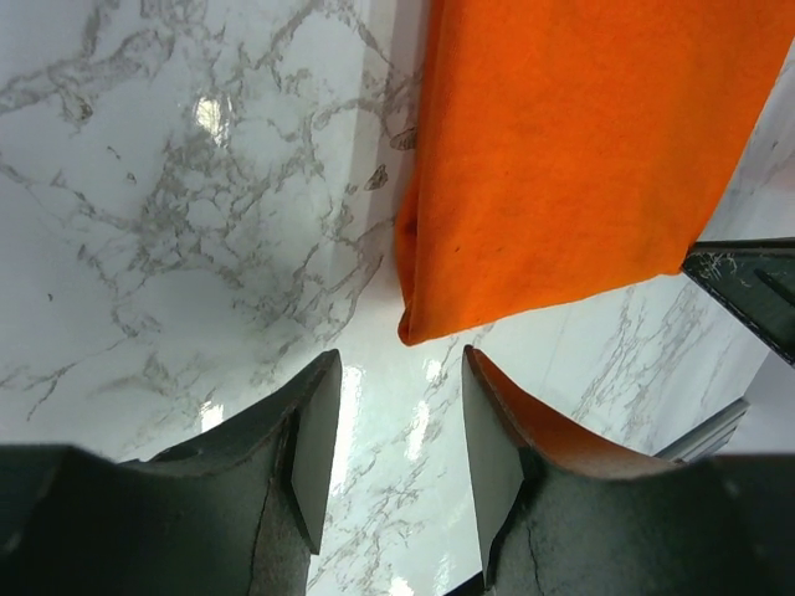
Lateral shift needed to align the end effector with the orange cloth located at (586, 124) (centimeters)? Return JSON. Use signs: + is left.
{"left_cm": -6.4}
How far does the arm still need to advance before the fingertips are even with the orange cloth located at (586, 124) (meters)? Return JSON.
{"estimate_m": 0.070}
